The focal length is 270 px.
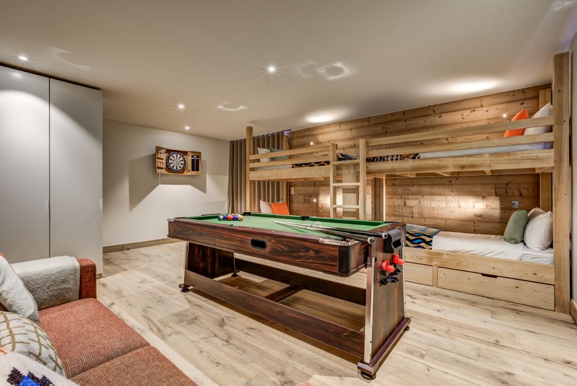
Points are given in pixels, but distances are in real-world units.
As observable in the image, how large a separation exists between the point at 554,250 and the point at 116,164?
21.2 ft

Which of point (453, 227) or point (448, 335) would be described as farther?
point (453, 227)

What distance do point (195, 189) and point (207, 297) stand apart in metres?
3.96

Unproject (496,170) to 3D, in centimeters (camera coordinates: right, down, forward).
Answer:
(261, -28, 337)

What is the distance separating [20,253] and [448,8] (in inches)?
187

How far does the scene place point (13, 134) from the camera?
9.73 feet

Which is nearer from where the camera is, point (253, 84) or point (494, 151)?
point (494, 151)

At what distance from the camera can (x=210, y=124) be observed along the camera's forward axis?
5.41m

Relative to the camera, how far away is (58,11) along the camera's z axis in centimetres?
204

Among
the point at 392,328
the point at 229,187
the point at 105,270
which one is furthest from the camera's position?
the point at 229,187

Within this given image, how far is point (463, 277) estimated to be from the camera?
301 cm

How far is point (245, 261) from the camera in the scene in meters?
3.35

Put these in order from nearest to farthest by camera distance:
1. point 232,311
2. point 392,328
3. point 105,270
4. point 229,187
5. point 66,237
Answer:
1. point 392,328
2. point 232,311
3. point 66,237
4. point 105,270
5. point 229,187

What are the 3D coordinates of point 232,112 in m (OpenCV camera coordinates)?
(-0.95, -1.37, 4.62)

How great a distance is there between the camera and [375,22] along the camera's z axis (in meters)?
2.18

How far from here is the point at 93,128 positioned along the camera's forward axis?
3549mm

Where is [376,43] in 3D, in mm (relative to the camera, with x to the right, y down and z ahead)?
(807, -1372, 2469)

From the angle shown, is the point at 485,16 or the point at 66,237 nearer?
the point at 485,16

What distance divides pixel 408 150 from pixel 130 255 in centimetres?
486

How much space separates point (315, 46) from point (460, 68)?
1692mm

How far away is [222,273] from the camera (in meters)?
3.41

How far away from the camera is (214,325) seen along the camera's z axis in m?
2.32

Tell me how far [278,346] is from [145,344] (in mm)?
1020
